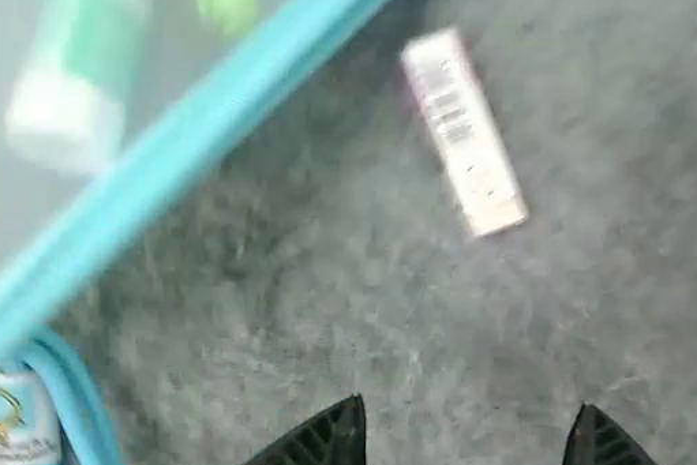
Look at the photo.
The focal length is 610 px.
How wide do my fingers need to spread to hold the small white barcoded label near [464, 130]? (Unit: cm) 2.0cm
The small white barcoded label near [464, 130] — real length? (Unit: cm) 6.2cm
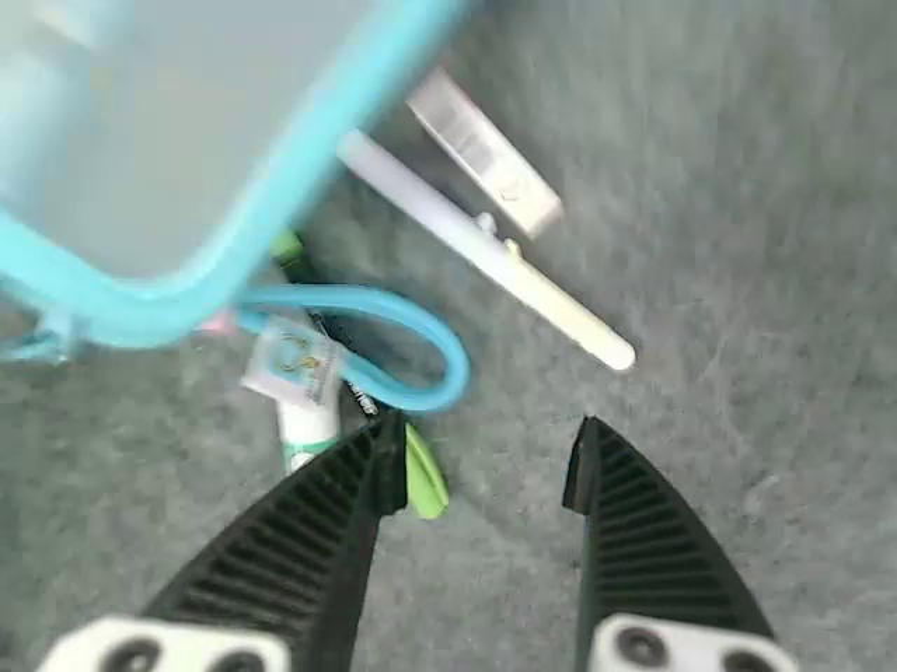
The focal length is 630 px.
How wide do my fingers need to spread to hold the small white block-shaped eraser near [484, 151]? (Unit: cm) 1.8cm
The small white block-shaped eraser near [484, 151] — real length? (Unit: cm) 6.6cm
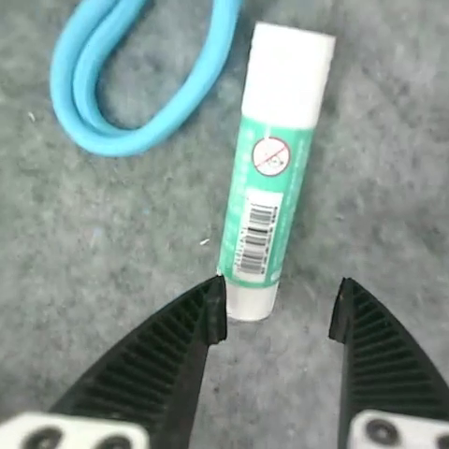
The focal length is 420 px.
How wide do my fingers need to spread to hold the green-and-white glue stick near [273, 159]? (Unit: cm) 1.9cm
The green-and-white glue stick near [273, 159] — real length? (Unit: cm) 8.4cm
